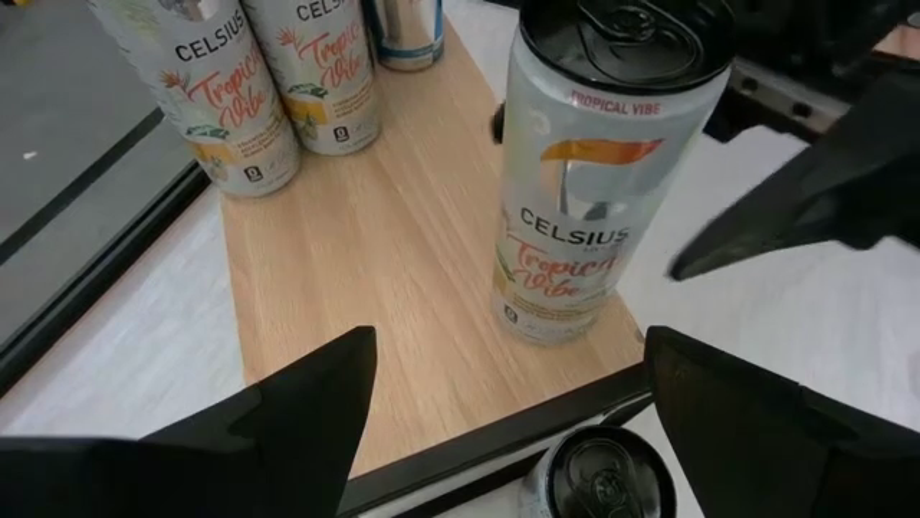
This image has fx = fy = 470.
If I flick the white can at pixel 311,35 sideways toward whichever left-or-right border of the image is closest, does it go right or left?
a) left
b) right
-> a) left
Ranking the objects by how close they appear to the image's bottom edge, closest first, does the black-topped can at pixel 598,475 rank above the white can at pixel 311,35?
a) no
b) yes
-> b) yes
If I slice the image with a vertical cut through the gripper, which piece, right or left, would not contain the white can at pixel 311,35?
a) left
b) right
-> b) right
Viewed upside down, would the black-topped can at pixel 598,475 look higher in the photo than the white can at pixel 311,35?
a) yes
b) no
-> a) yes
